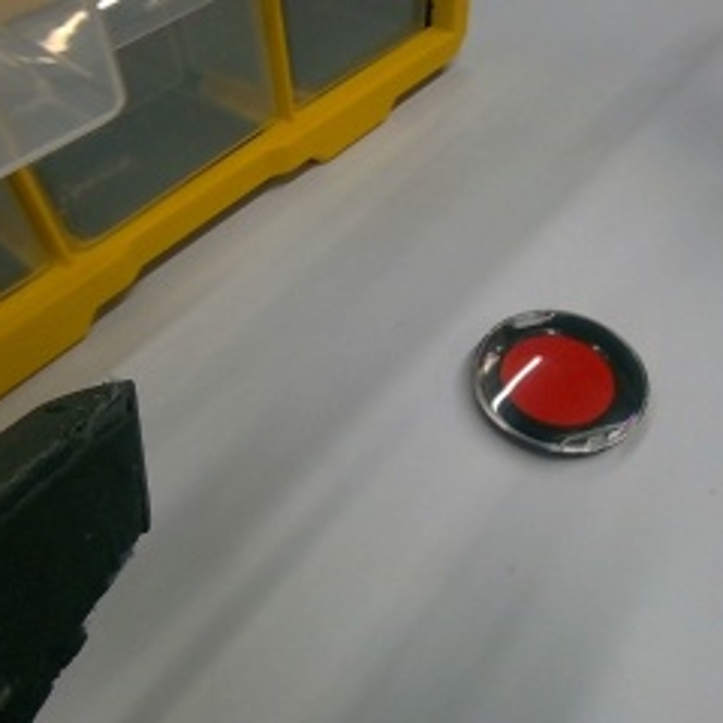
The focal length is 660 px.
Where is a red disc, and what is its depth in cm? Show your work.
Pixel: (555, 372)
Endpoints: (501, 381), (616, 381)
Span in pixels = 616 - 501 = 115 px
Real span ≈ 4.1 cm
Distance from the camera = focal length * real span / span in pixels = 660 * 4.1 / 115 = 23.5 cm
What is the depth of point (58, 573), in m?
0.068
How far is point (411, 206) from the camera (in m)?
0.306
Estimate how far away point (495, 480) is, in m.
0.218
